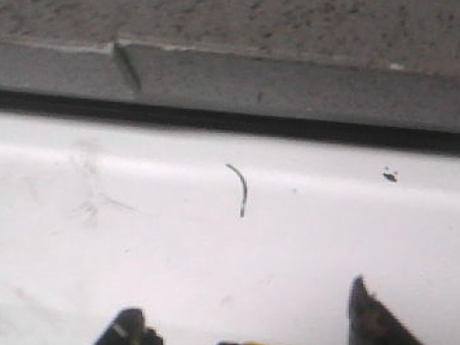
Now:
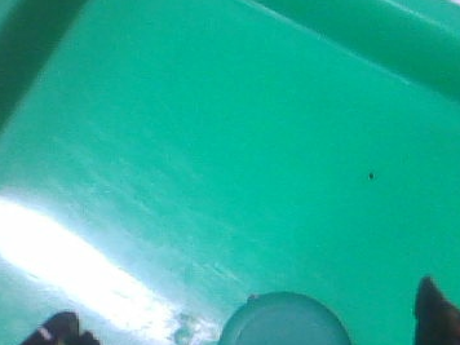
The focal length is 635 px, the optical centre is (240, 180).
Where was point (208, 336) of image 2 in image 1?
out of view
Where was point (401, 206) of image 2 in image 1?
out of view
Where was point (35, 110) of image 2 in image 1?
out of view
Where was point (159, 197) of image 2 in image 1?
out of view
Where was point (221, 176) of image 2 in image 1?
out of view
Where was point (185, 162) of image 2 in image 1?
out of view
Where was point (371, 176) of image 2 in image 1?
out of view
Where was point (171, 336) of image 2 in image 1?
out of view
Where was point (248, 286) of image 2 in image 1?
out of view
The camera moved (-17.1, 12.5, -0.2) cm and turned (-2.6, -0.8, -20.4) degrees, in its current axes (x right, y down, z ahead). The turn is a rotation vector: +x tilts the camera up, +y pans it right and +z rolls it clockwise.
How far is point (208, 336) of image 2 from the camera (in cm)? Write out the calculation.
In image 1: out of view, so can't triangulate
Depth ≈ 25.2 cm
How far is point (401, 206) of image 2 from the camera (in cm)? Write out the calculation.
In image 1: out of view, so can't triangulate
Depth ≈ 27.0 cm
